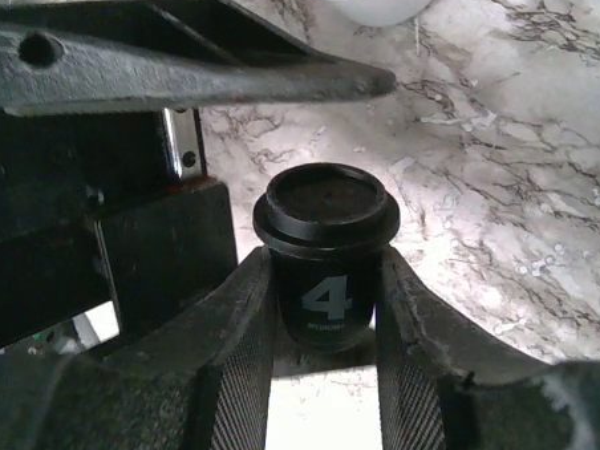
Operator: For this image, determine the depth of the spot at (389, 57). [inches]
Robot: roughly 13.5 in
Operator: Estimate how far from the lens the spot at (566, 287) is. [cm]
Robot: roughly 26.8 cm
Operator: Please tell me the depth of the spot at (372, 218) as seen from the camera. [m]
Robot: roughly 0.118 m
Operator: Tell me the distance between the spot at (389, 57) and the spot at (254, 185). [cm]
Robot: roughly 13.1 cm
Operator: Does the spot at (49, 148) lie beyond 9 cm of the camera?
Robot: yes
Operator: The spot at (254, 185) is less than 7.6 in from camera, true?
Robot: no
